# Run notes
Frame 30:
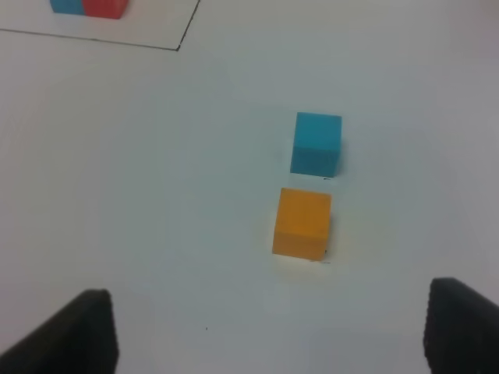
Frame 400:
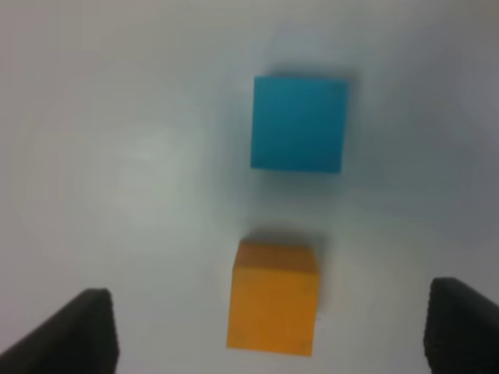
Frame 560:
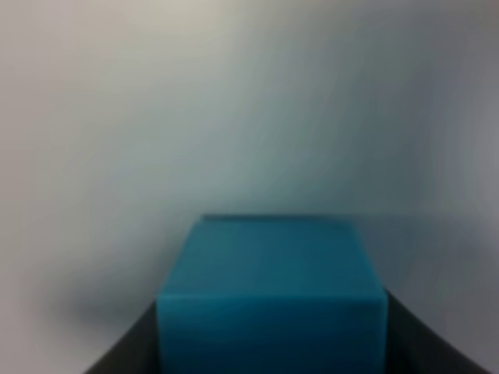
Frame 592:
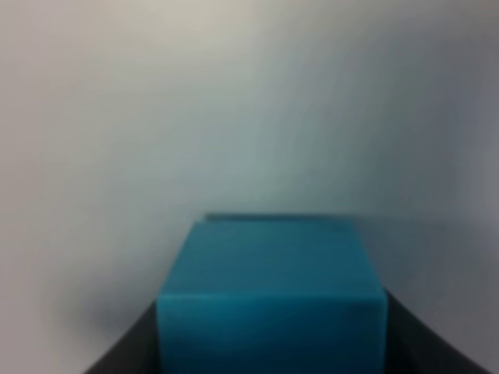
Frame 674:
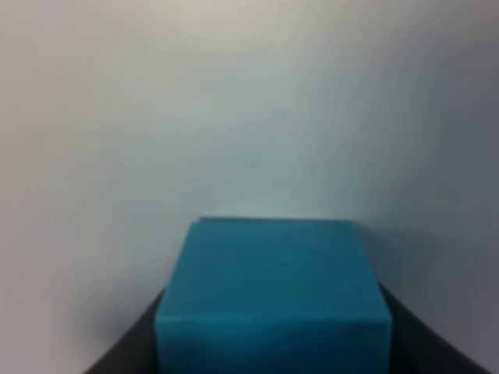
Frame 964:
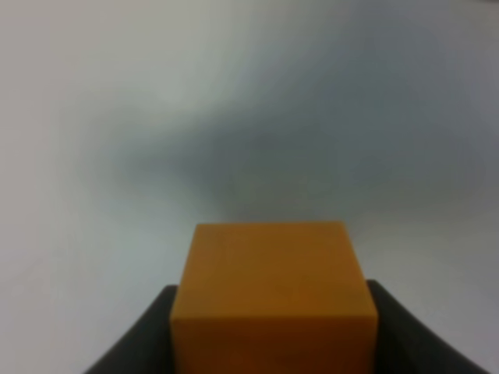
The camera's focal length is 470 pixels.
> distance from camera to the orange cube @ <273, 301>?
10.7 cm
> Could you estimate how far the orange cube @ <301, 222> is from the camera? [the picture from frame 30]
35.0 cm
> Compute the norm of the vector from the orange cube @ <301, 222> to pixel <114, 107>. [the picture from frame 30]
23.0 cm
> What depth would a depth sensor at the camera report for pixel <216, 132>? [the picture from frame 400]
22.7 cm
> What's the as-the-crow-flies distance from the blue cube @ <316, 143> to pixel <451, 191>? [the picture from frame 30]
13.4 cm
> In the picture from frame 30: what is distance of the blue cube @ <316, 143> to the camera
39.4 cm
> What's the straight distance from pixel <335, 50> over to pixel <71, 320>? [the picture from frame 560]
11.6 cm
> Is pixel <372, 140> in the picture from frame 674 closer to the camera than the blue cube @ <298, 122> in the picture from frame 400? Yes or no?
yes
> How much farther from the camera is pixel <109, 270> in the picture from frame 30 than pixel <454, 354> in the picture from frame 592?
26.3 cm
